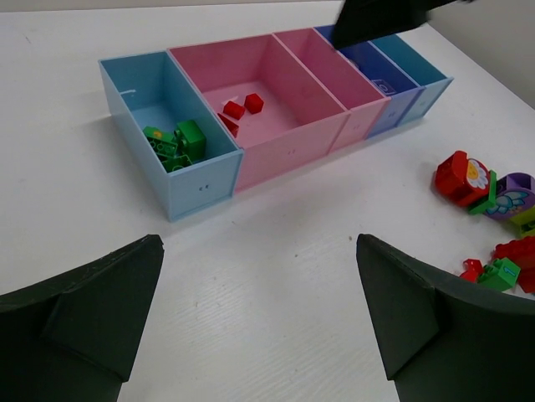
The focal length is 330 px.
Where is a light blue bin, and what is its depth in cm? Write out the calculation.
Position in the image: (149, 91)
Edges: (133, 55), (216, 203)
Size in pixels = √((216 − 133)² + (203 − 55)²) = 170 px
True size ≈ 17.9 cm
Distance = focal length × true size / size in pixels = 330 × 17.9 / 170 = 34.7 cm
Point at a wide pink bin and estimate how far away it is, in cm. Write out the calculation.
Position in the image: (298, 96)
Edges: (239, 40), (299, 165)
Size in pixels = √((299 − 239)² + (165 − 40)²) = 139 px
True size ≈ 17.8 cm
Distance = focal length × true size / size in pixels = 330 × 17.8 / 139 = 42.3 cm
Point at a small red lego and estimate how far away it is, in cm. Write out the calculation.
Position in the image: (232, 109)
Edges: (225, 105), (242, 114)
Size in pixels = √((242 − 225)² + (114 − 105)²) = 19 px
True size ≈ 2.6 cm
Distance = focal length × true size / size in pixels = 330 × 2.6 / 19 = 45.2 cm
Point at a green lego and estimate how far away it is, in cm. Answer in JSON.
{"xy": [500, 275], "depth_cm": 34.8}
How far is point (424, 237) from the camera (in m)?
0.392
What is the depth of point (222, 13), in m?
0.573
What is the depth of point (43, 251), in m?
0.282
